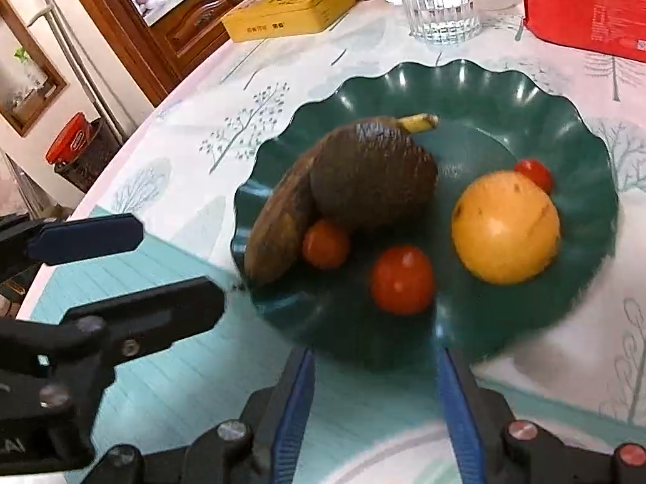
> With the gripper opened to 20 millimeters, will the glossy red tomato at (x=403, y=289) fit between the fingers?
No.
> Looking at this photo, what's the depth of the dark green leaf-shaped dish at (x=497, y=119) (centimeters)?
25 centimeters.
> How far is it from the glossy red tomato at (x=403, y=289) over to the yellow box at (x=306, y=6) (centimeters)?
40 centimeters.
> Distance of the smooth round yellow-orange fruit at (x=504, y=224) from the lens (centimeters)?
16 centimeters.
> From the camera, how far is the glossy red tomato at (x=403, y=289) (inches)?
7 inches.
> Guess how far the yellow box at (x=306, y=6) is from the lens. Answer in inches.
16 inches.
